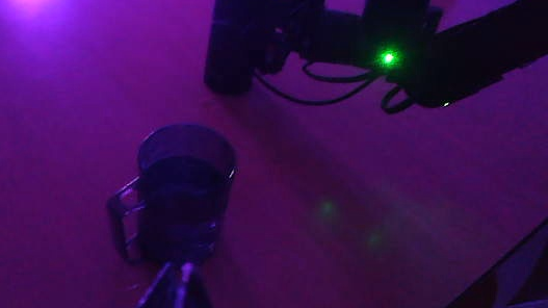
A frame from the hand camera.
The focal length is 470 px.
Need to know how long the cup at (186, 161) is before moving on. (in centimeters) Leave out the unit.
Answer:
11.9
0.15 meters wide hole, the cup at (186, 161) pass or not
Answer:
Yes
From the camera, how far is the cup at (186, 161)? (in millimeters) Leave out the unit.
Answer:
402
